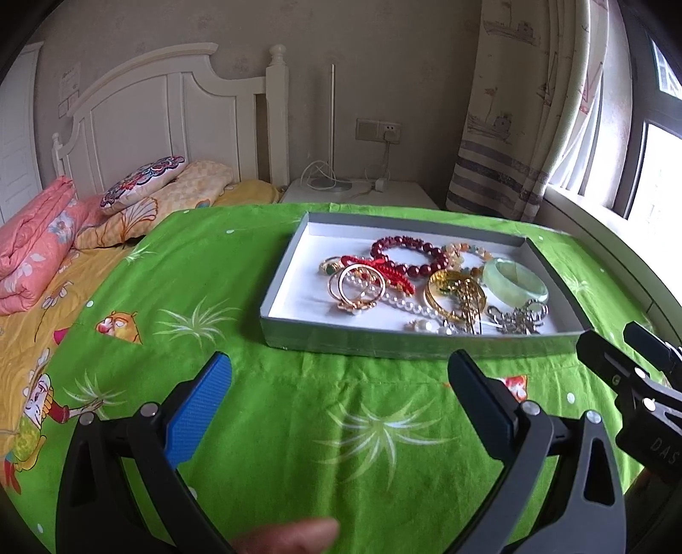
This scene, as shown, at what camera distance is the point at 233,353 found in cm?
17.5

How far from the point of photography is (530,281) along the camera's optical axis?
232 millimetres

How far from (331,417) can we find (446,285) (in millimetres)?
157

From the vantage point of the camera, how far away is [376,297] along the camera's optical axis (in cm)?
20.9

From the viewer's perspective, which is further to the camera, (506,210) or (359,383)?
(506,210)

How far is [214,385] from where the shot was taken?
91 mm

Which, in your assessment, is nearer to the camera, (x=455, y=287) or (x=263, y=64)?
(x=455, y=287)

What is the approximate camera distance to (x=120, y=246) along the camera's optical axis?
0.621 m

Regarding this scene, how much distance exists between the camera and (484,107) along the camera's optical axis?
0.569 metres

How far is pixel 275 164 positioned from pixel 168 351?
916 mm

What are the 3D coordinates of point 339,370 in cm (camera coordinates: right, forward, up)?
(-0.1, 17.0, -6.0)

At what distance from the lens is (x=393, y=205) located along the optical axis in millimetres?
792

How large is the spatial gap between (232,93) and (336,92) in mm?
397

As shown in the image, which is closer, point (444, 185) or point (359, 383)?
point (359, 383)

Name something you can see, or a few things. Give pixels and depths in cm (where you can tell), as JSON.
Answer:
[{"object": "gold bangle", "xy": [456, 294]}, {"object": "pink quilt", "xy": [34, 252]}, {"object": "red cord bracelet", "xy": [380, 266]}, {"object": "jade bangle", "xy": [516, 288]}, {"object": "silver brooch", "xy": [518, 318], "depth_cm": 19.2}, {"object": "pearl strand", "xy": [405, 304]}]

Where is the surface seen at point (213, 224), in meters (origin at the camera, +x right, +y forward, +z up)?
(-0.178, 0.334, 0.079)

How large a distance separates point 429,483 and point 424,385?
69 mm

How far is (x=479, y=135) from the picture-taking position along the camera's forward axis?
621 millimetres
